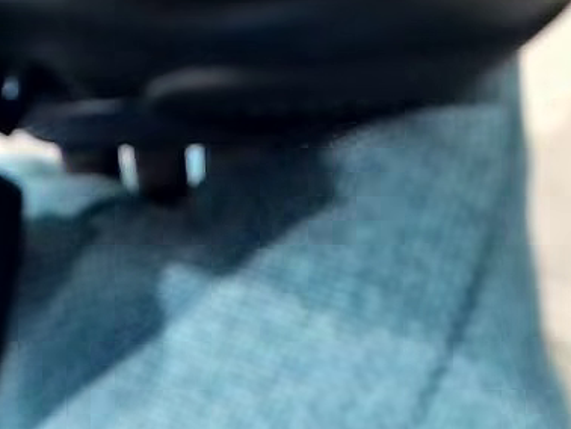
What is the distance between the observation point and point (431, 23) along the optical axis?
55 millimetres

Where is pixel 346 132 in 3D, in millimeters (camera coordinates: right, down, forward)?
(11, -15, 89)

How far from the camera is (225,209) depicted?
8.4 cm

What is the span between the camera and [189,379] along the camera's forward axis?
0.235 ft

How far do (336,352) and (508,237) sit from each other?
0.131 ft

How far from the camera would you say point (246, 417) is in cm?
7.0

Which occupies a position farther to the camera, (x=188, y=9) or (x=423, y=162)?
(x=423, y=162)

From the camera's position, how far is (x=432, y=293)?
0.080 m

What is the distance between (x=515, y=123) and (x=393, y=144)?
2.8 cm

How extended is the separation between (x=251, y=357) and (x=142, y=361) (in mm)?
19

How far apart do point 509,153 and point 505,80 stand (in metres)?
0.015

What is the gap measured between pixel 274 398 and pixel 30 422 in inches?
1.66

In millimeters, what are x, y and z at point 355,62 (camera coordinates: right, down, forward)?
(8, -19, 60)

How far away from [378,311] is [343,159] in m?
0.028

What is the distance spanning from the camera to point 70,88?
0.057 meters

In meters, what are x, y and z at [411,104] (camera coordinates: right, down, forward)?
(0.018, -0.016, 0.073)

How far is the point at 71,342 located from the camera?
0.244 ft

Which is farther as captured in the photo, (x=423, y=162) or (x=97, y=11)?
(x=423, y=162)

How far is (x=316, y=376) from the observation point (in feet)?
0.241

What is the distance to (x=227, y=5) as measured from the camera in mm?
48

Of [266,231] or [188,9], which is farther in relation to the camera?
[266,231]
